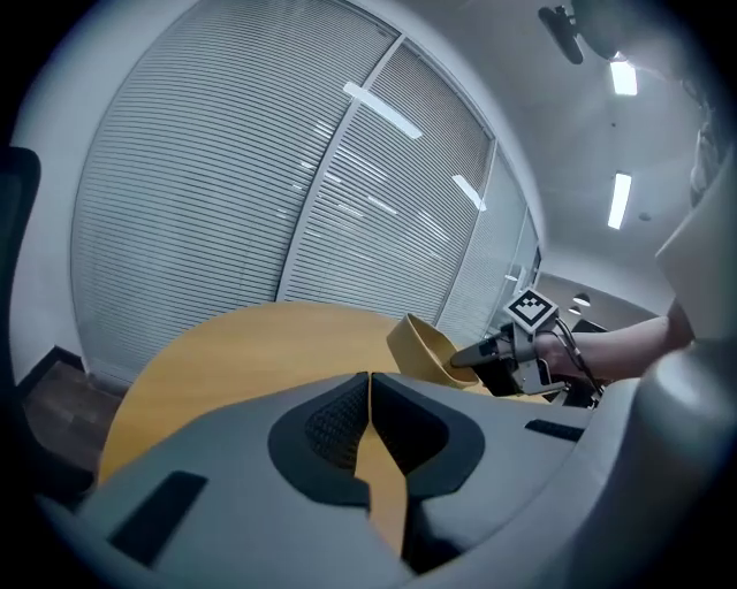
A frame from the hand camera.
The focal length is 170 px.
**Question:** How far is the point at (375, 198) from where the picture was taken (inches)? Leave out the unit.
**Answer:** 31.9

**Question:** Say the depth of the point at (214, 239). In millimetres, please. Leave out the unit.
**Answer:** 535

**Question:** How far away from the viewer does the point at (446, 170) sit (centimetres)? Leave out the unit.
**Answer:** 96.1

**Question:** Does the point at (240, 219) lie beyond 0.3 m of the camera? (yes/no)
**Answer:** Yes

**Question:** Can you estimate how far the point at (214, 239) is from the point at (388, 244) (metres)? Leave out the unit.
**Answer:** 0.821

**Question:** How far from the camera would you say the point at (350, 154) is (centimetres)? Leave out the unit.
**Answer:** 67.6

